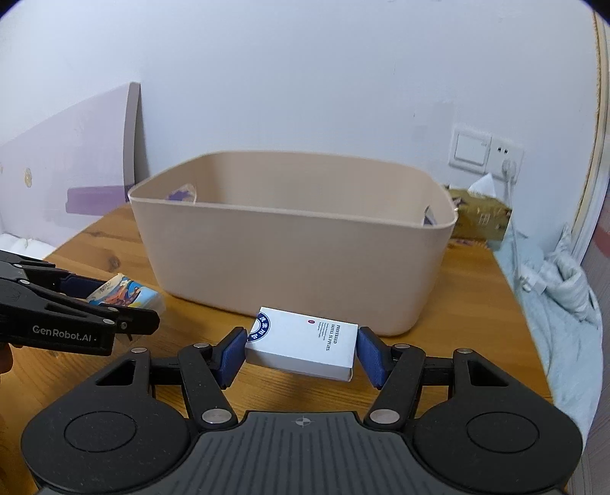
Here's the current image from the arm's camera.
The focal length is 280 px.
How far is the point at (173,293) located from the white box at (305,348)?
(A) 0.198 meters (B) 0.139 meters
A
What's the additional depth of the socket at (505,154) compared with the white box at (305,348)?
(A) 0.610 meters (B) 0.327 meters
B
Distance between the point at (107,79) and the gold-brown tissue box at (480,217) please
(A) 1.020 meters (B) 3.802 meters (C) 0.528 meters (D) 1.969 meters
A
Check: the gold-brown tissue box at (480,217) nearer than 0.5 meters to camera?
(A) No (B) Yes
B
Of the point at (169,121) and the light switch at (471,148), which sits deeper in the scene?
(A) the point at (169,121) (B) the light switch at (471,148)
A
